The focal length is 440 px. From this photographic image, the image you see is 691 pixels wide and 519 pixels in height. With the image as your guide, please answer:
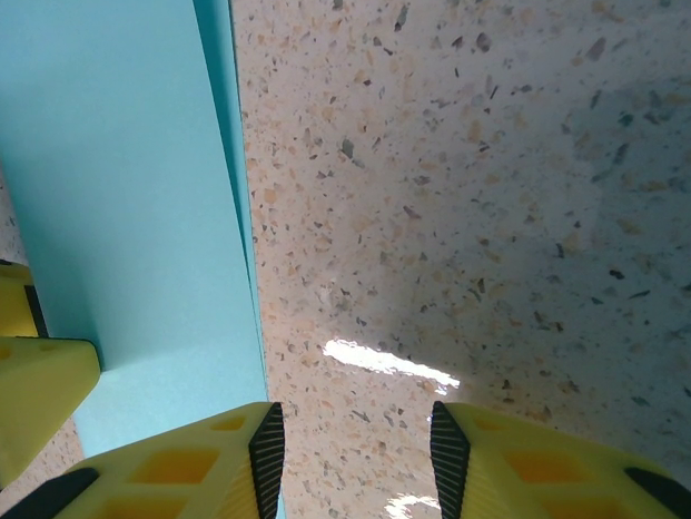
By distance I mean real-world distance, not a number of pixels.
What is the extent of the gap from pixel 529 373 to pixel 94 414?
16.4cm

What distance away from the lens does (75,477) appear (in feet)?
0.200

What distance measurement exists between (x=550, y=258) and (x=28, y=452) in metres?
0.144

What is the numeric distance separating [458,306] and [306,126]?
0.055 metres

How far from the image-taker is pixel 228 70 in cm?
11.3

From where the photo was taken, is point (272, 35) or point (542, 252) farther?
point (272, 35)

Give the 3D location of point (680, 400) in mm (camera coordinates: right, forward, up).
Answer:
(59, 75, -25)

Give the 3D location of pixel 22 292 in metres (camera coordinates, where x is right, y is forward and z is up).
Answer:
(-0.125, 0.168, -0.013)

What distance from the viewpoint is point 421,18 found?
0.278ft

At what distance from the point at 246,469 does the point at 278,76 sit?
8.6 cm

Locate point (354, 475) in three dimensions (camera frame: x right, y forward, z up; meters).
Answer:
(0.003, 0.121, -0.060)

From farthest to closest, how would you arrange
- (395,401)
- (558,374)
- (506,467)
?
(395,401)
(558,374)
(506,467)

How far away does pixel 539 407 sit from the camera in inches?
3.49

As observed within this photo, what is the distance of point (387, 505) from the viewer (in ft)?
0.384

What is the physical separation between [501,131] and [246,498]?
0.252ft

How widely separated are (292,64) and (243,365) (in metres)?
0.088

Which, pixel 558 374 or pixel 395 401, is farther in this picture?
pixel 395 401

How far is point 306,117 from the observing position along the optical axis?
4.10 inches

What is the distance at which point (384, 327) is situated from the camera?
105 mm

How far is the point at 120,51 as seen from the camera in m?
0.127

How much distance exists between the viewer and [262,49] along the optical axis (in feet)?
0.351

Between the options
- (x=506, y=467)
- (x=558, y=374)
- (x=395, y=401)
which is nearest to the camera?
(x=506, y=467)

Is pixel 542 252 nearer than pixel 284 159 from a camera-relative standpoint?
Yes
